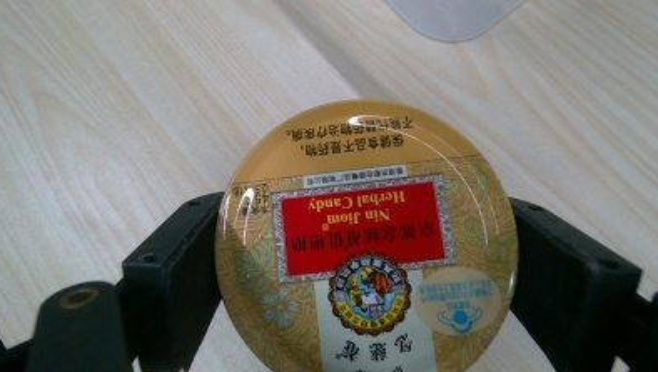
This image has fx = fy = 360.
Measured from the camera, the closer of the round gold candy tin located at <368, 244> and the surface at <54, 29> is the round gold candy tin located at <368, 244>.
